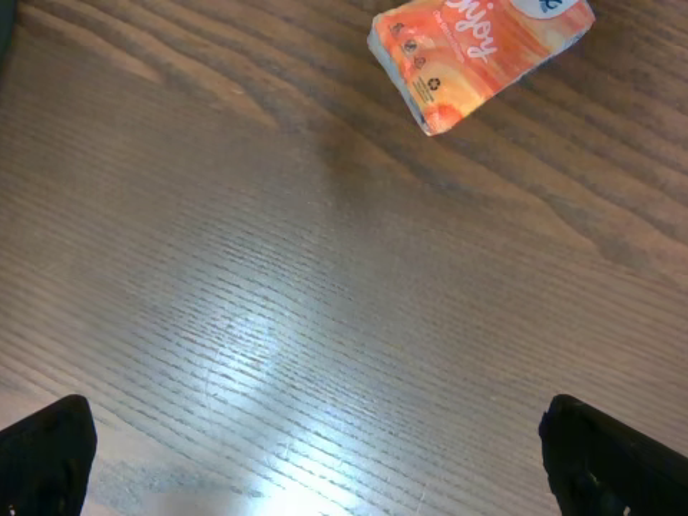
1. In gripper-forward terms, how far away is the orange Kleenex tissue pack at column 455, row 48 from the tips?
12.4cm
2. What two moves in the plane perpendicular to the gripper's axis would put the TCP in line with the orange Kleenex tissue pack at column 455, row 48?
right 5.5cm and up 6.6cm
